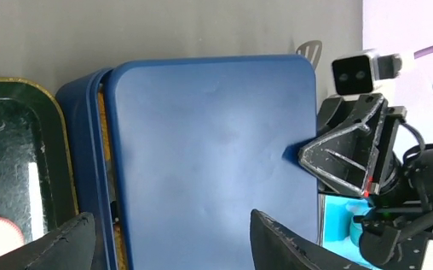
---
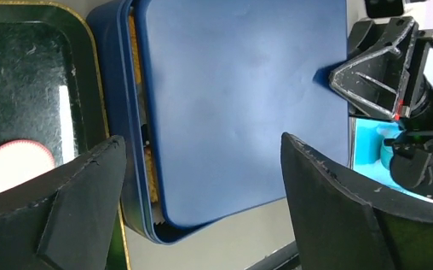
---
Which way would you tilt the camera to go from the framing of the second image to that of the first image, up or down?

Up

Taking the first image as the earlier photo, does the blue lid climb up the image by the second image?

Yes

